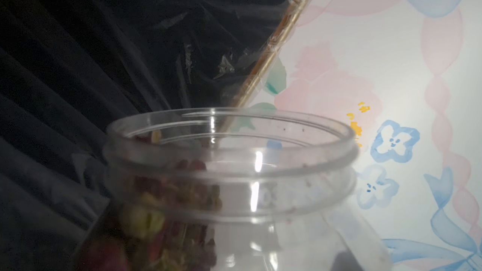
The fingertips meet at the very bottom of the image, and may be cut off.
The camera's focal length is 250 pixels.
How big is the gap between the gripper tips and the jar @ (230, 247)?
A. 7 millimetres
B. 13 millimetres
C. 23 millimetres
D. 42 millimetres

C

